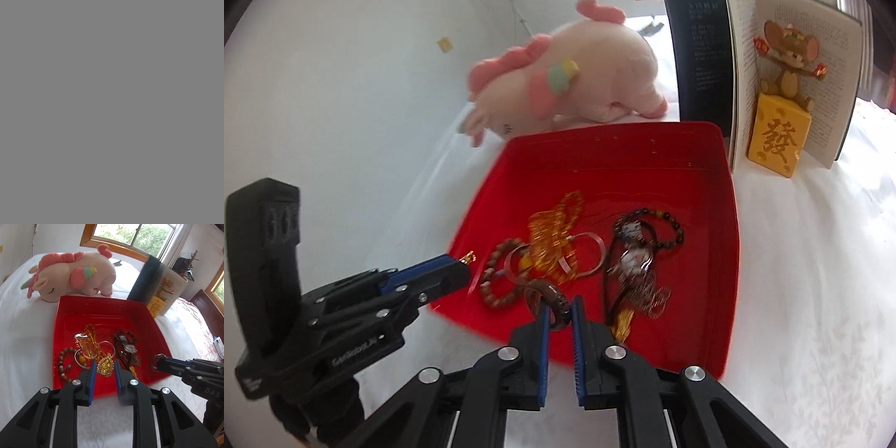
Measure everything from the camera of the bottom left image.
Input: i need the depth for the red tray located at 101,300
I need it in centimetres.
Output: roughly 27.3cm
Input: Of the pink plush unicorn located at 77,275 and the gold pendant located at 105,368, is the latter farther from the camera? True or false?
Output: false
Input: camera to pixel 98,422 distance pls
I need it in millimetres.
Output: roughly 154mm
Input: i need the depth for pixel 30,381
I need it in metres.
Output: roughly 0.154m
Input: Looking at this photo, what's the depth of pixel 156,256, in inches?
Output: roughly 62.8in
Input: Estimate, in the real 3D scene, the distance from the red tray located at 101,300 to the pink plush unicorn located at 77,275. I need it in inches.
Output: roughly 3.8in
